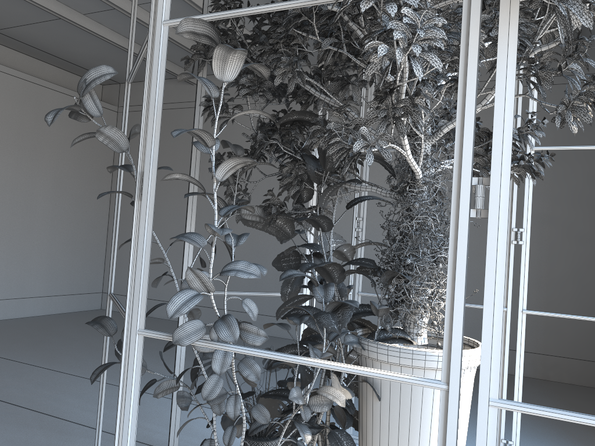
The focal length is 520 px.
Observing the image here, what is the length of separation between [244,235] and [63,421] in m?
3.08

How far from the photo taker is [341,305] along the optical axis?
2.05 metres

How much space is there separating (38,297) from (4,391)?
4279 mm

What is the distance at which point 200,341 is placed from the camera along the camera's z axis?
5.62 feet

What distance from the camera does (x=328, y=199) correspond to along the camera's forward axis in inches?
101

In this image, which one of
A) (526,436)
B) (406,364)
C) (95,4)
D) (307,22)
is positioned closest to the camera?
(406,364)

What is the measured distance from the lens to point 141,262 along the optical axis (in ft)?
6.02

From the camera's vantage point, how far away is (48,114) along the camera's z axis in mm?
1898

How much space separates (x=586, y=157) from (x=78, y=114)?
6.26m

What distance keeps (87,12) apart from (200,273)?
6.44 metres

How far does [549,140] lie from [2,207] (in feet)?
25.9

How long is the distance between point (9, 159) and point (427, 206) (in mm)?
7652

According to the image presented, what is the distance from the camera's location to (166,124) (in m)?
9.35

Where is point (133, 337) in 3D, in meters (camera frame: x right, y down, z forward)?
(-0.58, 0.40, 1.83)

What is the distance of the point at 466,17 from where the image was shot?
4.64 ft

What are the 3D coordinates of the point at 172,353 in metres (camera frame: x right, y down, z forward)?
(-1.57, 1.64, 6.46)

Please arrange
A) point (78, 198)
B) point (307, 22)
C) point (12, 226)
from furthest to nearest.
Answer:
point (78, 198), point (12, 226), point (307, 22)

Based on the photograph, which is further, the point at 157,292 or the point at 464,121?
the point at 157,292

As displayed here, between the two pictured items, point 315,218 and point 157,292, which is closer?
point 315,218

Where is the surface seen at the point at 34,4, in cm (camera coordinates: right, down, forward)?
(-320, -266, 628)

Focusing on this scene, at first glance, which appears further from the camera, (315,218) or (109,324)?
(315,218)

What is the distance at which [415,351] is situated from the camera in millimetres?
2077

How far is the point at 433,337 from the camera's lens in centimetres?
240
